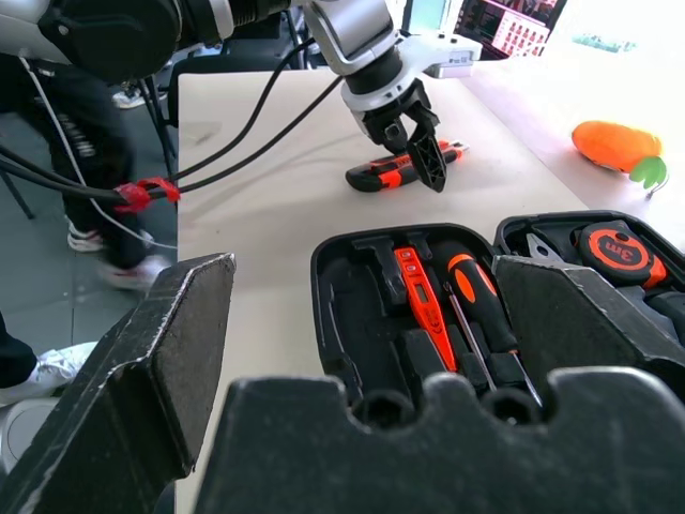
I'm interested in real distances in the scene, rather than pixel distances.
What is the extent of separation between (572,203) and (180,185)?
36.4 centimetres

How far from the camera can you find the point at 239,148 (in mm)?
427

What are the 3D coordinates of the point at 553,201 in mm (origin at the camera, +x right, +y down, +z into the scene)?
(201, -51, 392)

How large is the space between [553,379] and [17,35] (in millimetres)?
311

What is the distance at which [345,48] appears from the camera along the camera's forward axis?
284 mm

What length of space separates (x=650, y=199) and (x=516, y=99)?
0.198 metres

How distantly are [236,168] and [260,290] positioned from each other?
0.153m

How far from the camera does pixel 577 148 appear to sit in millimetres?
459

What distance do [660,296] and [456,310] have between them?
147 mm

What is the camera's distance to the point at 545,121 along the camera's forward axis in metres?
0.489

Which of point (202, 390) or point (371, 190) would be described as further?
point (371, 190)

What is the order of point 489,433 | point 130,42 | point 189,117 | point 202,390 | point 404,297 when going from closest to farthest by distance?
point 489,433
point 202,390
point 130,42
point 404,297
point 189,117

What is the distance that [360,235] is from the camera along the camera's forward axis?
309 millimetres

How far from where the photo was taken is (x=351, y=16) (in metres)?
0.273

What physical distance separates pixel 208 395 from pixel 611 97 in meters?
0.632

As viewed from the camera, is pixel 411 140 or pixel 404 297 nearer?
pixel 404 297

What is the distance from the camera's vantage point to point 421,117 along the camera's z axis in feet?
1.102

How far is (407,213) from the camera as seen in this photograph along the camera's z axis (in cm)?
36.7

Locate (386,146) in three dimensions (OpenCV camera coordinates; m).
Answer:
(0.041, -0.093, 0.356)

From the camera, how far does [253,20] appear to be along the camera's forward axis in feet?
0.891

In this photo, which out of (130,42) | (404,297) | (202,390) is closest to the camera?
(202,390)

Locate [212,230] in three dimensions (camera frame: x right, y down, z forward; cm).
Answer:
(-10.2, -2.1, 34.4)

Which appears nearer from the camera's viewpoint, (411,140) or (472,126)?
(411,140)
